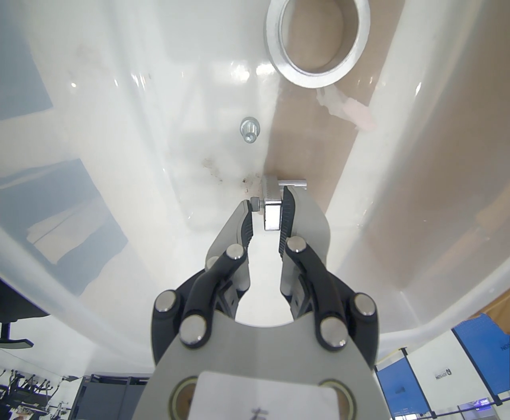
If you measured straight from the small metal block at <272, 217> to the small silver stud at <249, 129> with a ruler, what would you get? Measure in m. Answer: Approximately 0.060 m
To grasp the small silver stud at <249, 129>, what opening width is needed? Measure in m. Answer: Approximately 0.013 m
